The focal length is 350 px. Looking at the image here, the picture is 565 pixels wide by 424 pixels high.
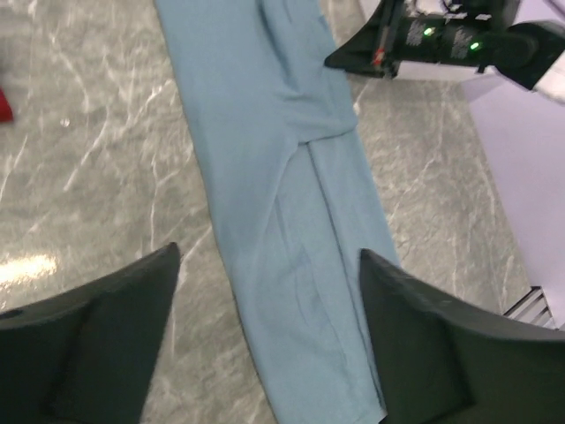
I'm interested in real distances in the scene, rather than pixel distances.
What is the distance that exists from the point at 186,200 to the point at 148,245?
0.062 metres

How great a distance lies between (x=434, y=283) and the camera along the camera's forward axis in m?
0.564

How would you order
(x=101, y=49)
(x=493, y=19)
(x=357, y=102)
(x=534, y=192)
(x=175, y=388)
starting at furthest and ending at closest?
(x=534, y=192), (x=357, y=102), (x=493, y=19), (x=101, y=49), (x=175, y=388)

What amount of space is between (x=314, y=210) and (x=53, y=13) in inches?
13.96

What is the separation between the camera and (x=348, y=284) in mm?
466

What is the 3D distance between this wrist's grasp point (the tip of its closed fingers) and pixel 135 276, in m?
0.058

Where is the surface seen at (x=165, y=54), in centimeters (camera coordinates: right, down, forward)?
(-13.4, -18.5, 39.6)

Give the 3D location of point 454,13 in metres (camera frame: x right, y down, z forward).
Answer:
(0.212, -0.246, 0.419)

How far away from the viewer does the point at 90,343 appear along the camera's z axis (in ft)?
0.270

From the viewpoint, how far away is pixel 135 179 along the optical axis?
347 millimetres

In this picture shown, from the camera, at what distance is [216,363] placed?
1.151 ft

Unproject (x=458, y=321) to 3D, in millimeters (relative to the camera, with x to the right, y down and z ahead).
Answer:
(38, 23, 74)

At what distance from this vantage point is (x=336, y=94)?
531mm

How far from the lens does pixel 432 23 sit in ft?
1.394

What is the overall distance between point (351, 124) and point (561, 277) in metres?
0.589

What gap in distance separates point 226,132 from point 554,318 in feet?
2.680

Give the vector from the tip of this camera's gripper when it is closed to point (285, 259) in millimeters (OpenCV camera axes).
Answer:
(11, 37, 271)

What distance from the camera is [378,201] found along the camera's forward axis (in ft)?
1.739

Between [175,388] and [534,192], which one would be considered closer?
[175,388]

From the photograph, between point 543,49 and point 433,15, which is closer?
point 543,49

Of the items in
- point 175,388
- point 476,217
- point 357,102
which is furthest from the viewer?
point 476,217

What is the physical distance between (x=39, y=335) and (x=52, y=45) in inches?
14.67

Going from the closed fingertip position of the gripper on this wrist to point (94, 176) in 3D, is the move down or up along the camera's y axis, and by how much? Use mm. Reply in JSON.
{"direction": "up", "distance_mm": 54}

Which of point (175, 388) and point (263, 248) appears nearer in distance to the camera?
point (175, 388)

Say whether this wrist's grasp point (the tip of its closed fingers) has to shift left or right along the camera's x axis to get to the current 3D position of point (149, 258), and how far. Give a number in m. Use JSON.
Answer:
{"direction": "left", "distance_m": 0.041}

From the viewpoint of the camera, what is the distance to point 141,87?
37.2cm

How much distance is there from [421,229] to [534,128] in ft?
1.223
